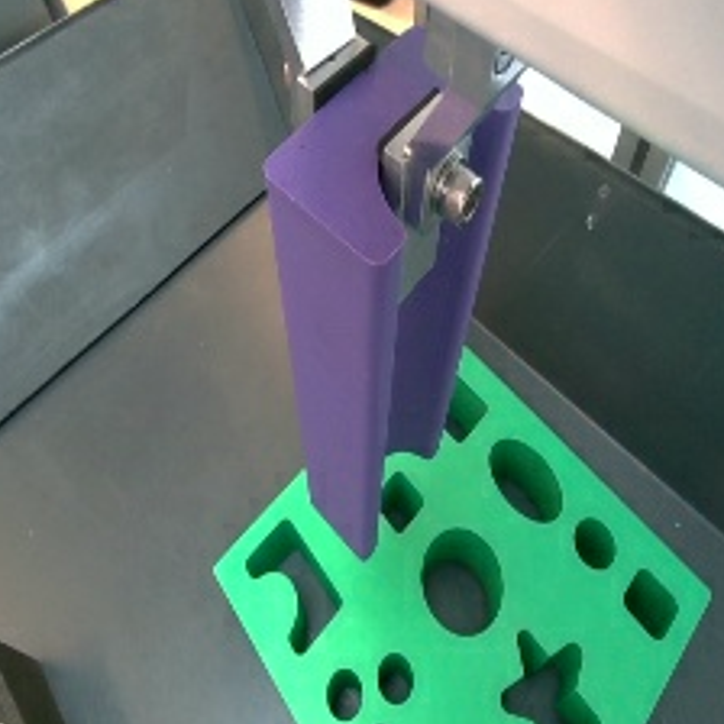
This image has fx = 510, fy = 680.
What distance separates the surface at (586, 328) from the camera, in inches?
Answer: Approximately 16.1 inches.
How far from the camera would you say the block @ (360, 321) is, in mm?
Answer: Depth: 117 millimetres.
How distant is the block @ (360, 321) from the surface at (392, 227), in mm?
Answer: About 19 millimetres.
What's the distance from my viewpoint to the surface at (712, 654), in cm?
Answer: The depth is 35.5 centimetres.
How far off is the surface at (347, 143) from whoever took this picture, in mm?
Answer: 116 millimetres from the camera.
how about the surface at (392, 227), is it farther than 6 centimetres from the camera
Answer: yes
